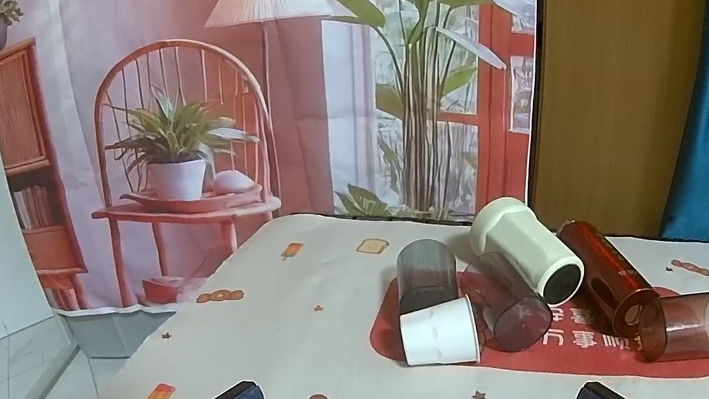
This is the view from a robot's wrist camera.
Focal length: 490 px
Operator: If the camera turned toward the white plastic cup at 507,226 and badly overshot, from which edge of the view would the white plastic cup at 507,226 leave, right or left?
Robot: Left
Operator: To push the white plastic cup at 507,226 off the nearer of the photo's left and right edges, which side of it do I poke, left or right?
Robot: Left
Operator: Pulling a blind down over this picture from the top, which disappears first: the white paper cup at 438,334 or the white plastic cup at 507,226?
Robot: The white plastic cup
